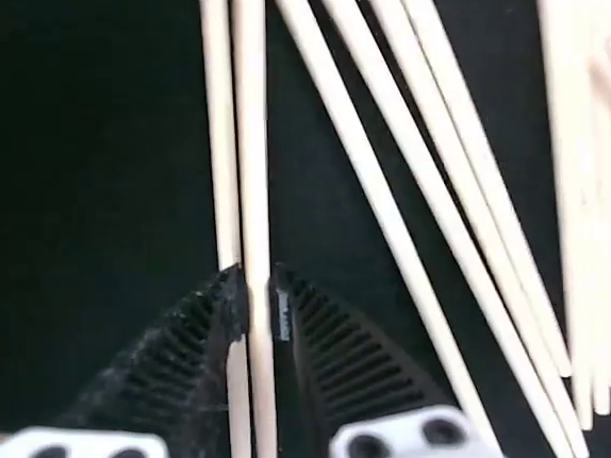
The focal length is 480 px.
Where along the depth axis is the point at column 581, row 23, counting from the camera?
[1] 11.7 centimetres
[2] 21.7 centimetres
1

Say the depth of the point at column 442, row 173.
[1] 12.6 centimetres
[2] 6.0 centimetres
1

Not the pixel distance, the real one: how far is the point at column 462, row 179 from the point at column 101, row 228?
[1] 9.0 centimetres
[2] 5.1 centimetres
1

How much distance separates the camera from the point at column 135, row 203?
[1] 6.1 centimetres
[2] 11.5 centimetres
2

